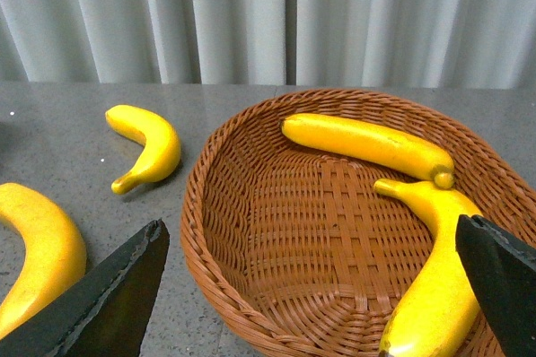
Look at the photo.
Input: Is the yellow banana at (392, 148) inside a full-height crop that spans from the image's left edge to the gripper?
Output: No.
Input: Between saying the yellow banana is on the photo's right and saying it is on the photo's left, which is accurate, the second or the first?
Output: The first.
